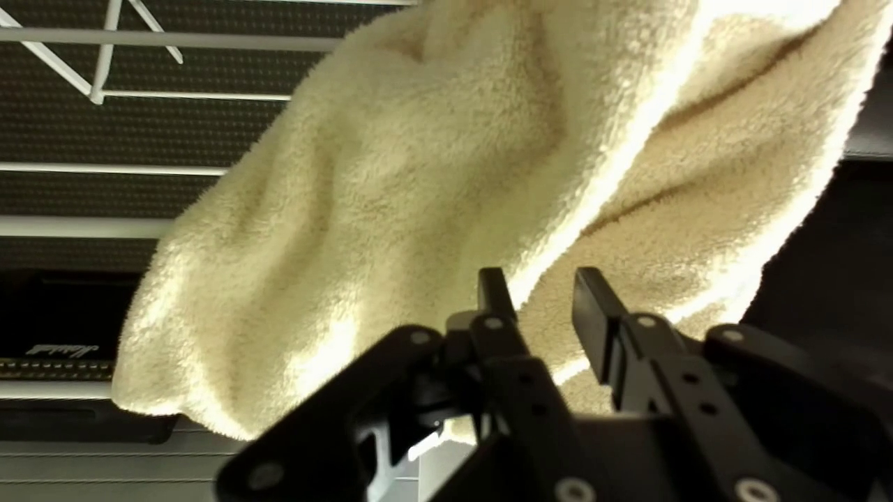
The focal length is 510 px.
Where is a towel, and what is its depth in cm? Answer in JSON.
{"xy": [538, 138], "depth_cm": 16.3}
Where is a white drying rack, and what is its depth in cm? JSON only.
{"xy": [17, 225], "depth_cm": 24.1}
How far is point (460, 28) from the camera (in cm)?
16.9
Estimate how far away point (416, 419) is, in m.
0.12
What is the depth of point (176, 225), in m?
0.23
